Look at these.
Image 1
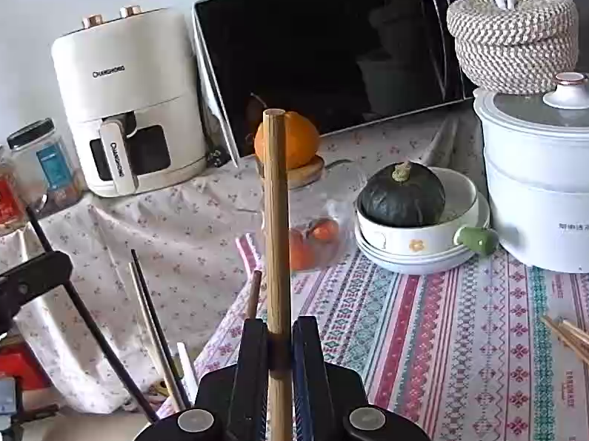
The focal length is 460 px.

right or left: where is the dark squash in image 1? right
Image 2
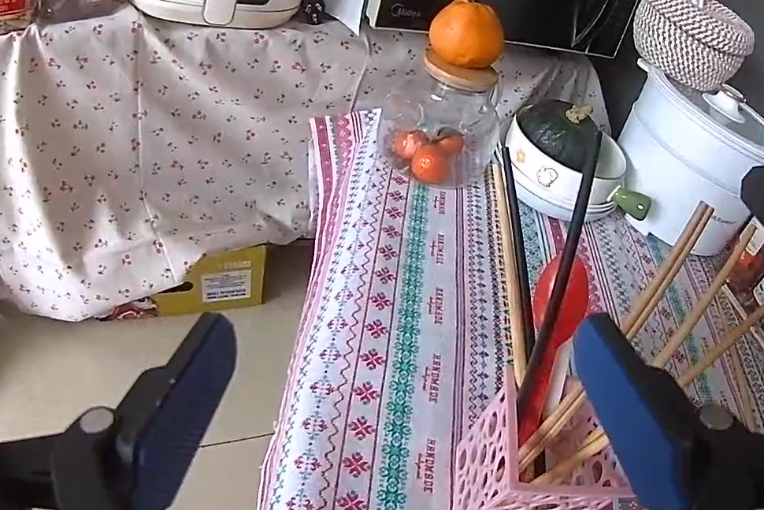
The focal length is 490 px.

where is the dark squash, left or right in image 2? right
